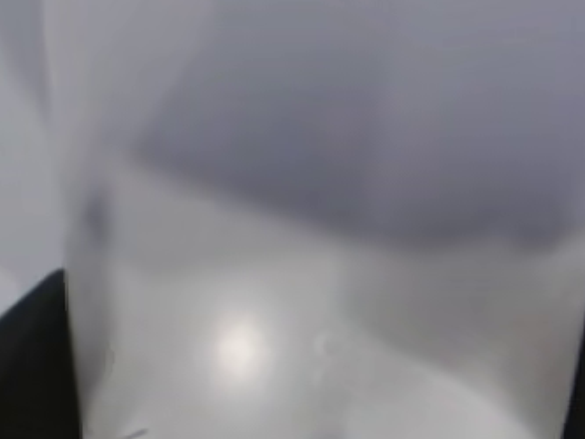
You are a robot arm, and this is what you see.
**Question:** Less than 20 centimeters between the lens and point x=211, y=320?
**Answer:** yep

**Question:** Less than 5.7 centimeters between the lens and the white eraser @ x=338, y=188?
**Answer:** nope

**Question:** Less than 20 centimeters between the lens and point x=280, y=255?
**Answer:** yep

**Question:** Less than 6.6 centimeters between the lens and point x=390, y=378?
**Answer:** nope

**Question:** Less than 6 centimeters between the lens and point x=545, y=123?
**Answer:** nope

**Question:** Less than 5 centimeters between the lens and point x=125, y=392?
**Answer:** nope

